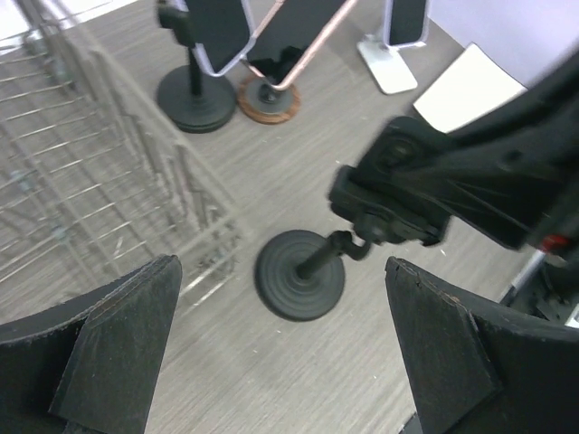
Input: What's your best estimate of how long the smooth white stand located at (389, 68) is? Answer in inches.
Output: 4.5
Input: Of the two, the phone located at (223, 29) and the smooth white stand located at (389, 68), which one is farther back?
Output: smooth white stand
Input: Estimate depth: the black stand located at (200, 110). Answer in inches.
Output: 19.0
